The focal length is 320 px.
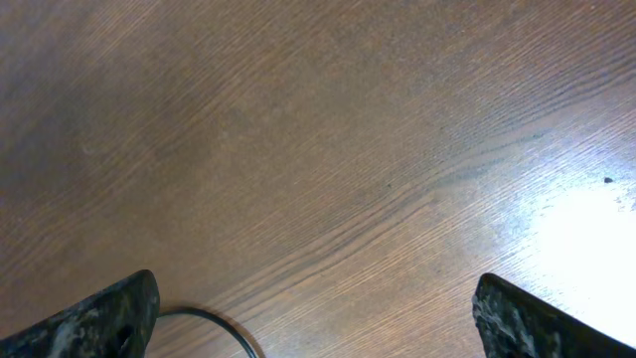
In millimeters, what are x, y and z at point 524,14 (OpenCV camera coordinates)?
(160, -125, 244)

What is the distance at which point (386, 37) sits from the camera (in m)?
0.260

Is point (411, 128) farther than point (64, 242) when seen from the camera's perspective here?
No

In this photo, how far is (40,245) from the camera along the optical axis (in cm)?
33.4

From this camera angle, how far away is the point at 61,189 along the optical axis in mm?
321

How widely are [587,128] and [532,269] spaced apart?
123 mm

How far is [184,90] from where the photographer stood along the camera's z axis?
11.35 inches

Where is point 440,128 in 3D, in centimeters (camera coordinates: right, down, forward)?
(10.3, -4.0, 26.5)

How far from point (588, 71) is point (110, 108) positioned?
0.405 metres

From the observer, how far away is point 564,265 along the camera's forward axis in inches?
10.58

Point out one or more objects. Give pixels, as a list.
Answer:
- dark curved wire (218, 319)

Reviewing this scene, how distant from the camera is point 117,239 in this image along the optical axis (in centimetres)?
32.1

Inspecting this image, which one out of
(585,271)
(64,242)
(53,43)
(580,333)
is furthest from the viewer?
(64,242)

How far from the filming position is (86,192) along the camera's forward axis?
31.7 cm

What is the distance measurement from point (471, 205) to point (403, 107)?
10.0 cm

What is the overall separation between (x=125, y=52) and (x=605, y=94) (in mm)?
400

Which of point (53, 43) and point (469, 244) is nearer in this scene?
point (469, 244)

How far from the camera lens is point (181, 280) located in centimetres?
31.9
